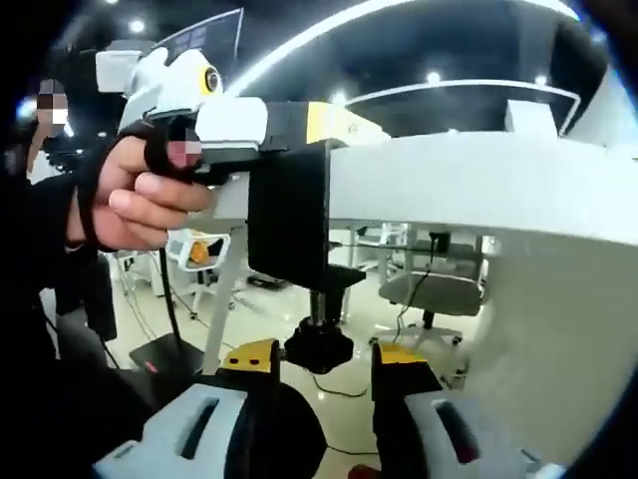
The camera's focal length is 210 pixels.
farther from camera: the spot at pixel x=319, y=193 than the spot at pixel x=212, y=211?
no
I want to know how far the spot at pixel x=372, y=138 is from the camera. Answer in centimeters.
about 10.0 cm
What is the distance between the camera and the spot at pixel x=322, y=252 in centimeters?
about 7.3 cm
